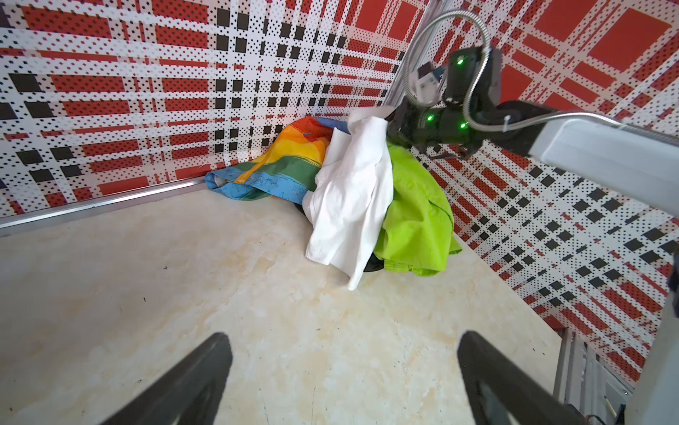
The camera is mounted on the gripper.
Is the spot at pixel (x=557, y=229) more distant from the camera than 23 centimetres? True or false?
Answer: True.
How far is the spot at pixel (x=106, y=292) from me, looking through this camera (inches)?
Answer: 12.6 inches.
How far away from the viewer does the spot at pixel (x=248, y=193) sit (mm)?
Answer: 492 millimetres.
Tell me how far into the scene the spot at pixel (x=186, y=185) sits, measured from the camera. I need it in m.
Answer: 0.480 metres.
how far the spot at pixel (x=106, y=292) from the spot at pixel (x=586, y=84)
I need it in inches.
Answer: 34.8 inches.
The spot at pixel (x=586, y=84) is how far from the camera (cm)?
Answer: 47.1 centimetres.
